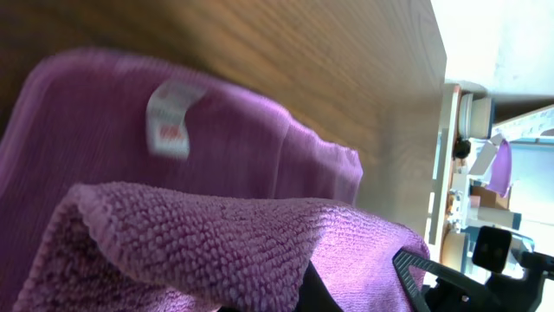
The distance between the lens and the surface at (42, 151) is 0.094 metres.
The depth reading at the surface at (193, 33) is 0.139 metres.
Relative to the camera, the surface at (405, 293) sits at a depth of 0.252 metres.
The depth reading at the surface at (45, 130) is 0.094 metres.
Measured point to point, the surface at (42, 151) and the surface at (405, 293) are 0.280 metres apart.
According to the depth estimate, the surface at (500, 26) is 0.668 metres from the camera.
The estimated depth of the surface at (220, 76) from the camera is 0.155 metres.
